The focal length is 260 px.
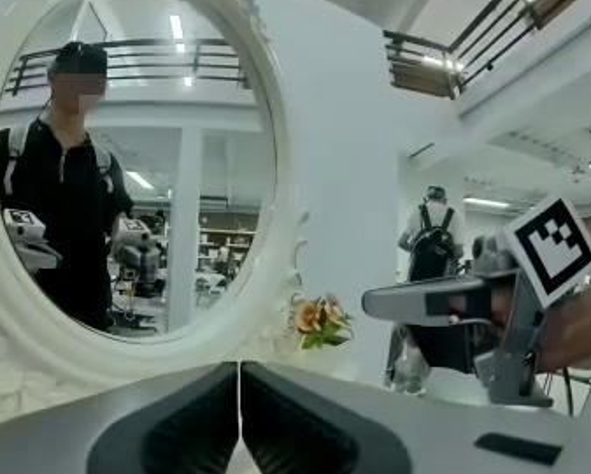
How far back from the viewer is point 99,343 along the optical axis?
0.738 feet

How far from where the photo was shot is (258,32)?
43.2cm

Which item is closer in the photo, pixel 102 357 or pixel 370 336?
pixel 102 357

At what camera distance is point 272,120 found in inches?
20.23

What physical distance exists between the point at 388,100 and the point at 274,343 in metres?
0.920

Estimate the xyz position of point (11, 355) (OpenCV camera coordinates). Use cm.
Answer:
(-26.5, 11.9, 15.1)

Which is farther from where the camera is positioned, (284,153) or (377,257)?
(377,257)

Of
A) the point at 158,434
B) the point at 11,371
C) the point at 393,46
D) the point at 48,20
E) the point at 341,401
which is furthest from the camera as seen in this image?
the point at 393,46

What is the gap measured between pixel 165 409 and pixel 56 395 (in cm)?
27.4

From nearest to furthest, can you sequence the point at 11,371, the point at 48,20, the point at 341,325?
the point at 11,371 → the point at 48,20 → the point at 341,325

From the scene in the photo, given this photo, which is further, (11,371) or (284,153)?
(284,153)

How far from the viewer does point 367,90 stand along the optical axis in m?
0.868

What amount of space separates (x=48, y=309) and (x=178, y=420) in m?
0.234

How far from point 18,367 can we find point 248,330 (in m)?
0.325

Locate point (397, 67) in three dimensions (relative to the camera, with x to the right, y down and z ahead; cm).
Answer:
(128.5, -199.0, 286.5)

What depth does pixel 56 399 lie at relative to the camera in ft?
0.606

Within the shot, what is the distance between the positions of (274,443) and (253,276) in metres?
0.391

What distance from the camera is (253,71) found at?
485mm

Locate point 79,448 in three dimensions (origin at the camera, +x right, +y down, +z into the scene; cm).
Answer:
(-4.8, 5.1, 3.9)

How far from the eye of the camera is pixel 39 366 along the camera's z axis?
0.563 feet

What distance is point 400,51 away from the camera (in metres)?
2.919

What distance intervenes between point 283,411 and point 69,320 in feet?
0.854

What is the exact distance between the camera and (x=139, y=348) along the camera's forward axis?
275 millimetres
